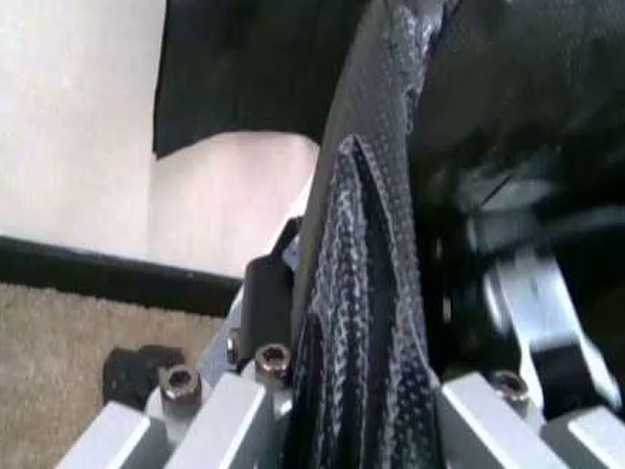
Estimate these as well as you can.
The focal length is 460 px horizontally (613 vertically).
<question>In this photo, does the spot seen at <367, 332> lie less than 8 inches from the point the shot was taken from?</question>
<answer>Yes</answer>
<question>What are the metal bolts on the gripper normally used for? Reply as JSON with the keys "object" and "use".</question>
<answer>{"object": "bolts", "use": "fastening parts together"}</answer>
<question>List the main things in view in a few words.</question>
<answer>Gripper parts, shiny black textured material, wall, baseboard, carpet</answer>
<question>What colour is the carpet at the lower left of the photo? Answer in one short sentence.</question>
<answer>The carpet is tan.</answer>
